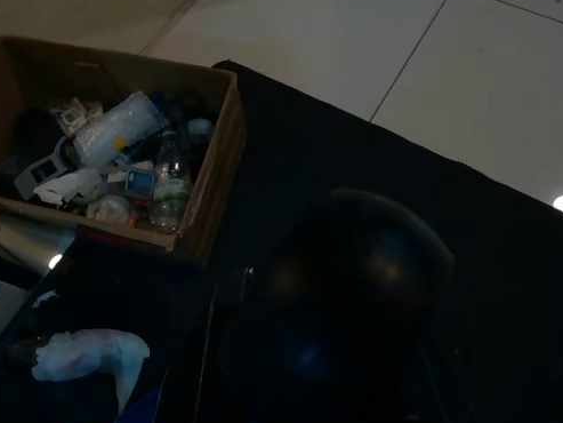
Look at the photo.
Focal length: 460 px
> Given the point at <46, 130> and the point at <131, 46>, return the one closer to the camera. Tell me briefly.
The point at <46, 130>.
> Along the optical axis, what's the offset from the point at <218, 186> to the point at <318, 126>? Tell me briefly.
It's 109 millimetres farther away.
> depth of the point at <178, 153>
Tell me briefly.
About 655 millimetres from the camera.
